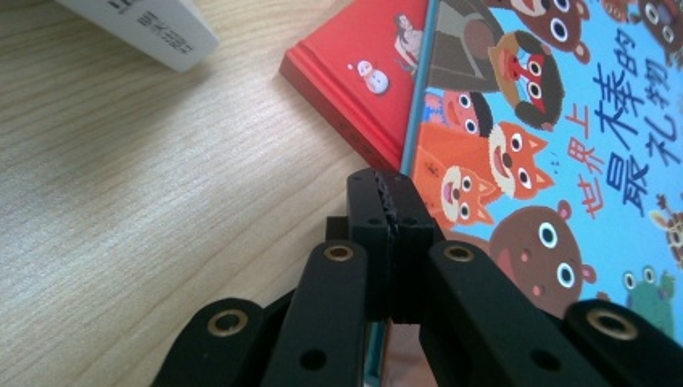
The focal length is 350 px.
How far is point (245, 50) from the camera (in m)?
0.120
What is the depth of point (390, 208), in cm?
8.6
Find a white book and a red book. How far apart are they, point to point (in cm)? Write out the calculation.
White book: pixel (161, 26), depth ≈ 8.3 cm
Red book: pixel (350, 66), depth ≈ 12.1 cm
Offset in the image plane ≈ 4.7 cm
Depth offset = 12.1 - 8.3 = 3.8 cm
Straight-line distance = sqrt(offset in the image plane^2 + depth offset^2) = sqrt(4.7^2 + 3.8^2) = 6.0 cm
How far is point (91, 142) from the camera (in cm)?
9.6
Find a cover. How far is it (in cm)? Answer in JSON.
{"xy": [543, 153], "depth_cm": 14.3}
